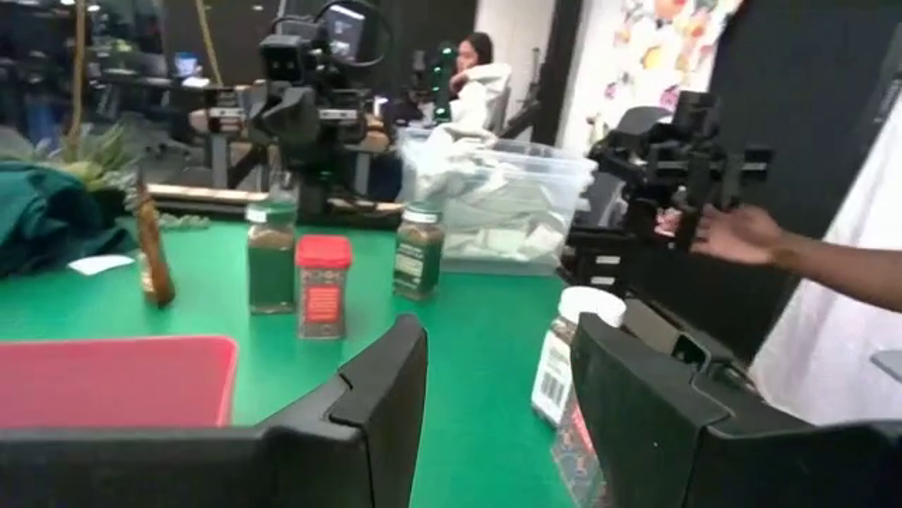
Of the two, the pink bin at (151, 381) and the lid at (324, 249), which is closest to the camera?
pink bin
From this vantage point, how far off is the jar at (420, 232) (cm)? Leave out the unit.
53.7
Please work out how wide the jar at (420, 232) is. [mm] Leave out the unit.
53
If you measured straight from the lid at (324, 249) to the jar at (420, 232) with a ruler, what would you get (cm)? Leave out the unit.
11.3
